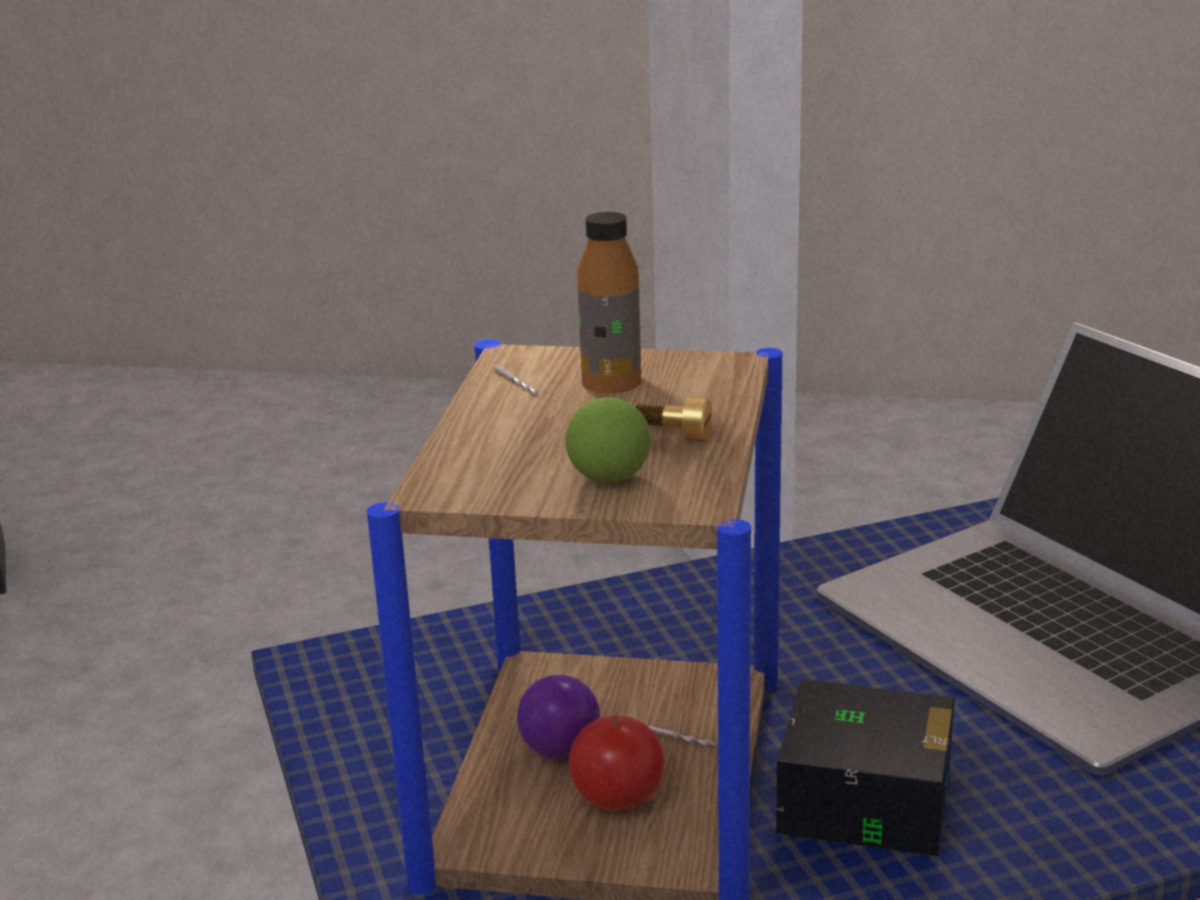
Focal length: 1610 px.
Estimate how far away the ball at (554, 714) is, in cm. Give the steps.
Physical span ≈ 6.5 cm
Endpoints: (529, 746), (581, 681)
Span in pixels = √((581 - 529)² + (746 - 681)²) = 83 px
Distance from the camera = focal length · physical span / span in pixels = 1610 · 6.5 / 83 = 126.1 cm
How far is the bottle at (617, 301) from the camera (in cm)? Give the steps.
Physical span ≈ 4.5 cm
Endpoints: (578, 303), (639, 301)
Span in pixels = √((639 - 578)² + (303 - 301)²) = 61 px
Distance from the camera = focal length · physical span / span in pixels = 1610 · 4.5 / 61 = 118.8 cm
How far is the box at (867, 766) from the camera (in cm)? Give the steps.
Physical span ≈ 12.3 cm
Endpoints: (779, 754), (947, 777)
Span in pixels = √((947 - 779)² + (777 - 754)²) = 170 px
Distance from the camera = focal length · physical span / span in pixels = 1610 · 12.3 / 170 = 116.5 cm
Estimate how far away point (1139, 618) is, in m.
1.45
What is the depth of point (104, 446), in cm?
380.6
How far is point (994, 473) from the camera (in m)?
3.51
